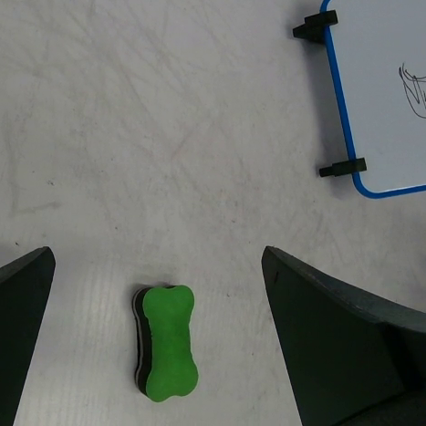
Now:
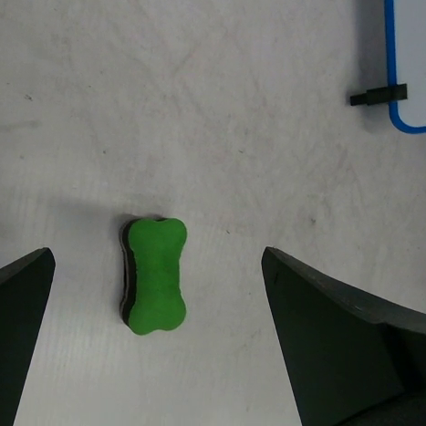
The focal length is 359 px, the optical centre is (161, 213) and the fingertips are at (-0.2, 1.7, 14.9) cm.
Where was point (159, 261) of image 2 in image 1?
[172, 326]
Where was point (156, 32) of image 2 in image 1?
[156, 124]
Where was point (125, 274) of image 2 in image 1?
[138, 341]
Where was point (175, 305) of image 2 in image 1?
[188, 369]
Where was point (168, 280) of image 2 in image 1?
[180, 344]
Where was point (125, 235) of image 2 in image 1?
[139, 303]
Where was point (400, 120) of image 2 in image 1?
[364, 188]
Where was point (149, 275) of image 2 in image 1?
[163, 341]
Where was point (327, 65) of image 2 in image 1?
[296, 144]
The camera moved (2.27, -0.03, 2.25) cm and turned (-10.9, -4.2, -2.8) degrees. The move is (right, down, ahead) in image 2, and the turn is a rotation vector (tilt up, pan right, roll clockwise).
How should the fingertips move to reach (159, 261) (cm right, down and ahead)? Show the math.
Match in image 1: (172, 326)
Lens distortion: small
Without the rotation = (172, 326) rotated by (10.9, 4.2, 2.8) degrees = (194, 256)
Parallax in x = 194 - 159 = 35 px
Pixels from centre = 194 - 161 = 33 px
Depth = (focal length * move right - pixels from centre * move ahead) / parallax = (359 * 2.27 - 33 * 2.25) / 35 = (814.93 - 74.25) / 35 = 740.68 / 35 = 21.2 cm
Right of the camera = (x - centre x) * depth / focal length = (159 - 161) * 21.2 / 359 = -0.1 cm
Down from the camera = (y - centre y) * depth / focal length = (261 - 213) * 21.2 / 359 = 2.8 cm
From the fingertips = (right, down, depth) - fingertips = (-0.1, 2.8, 21.2) - (-0.2, 1.7, 14.9) = (0.1, 1.1, 6.3) cm
Between the fingers? no
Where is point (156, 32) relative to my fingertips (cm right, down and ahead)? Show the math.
Match in image 1: (156, 124)
Lens distortion: small
Without the rotation = (156, 124) rotated by (10.9, 4.2, 2.8) degrees = (189, 47)
Parallax in x = 189 - 156 = 33 px
Pixels from centre = 189 - 161 = 28 px
Depth = (focal length * move right - pixels from centre * move ahead) / parallax = (359 * 2.27 - 28 * 2.25) / 33 = (814.93 - 63) / 33 = 751.93 / 33 = 22.8 cm
Right of the camera = (x - centre x) * depth / focal length = (156 - 161) * 22.8 / 359 = -0.3 cm
Down from the camera = (y - centre y) * depth / focal length = (32 - 213) * 22.8 / 359 = -11.5 cm
From the fingertips = (right, down, depth) - fingertips = (-0.3, -11.5, 22.8) - (-0.2, 1.7, 14.9) = (-0.1, -13.2, 7.9) cm
Between the fingers? no
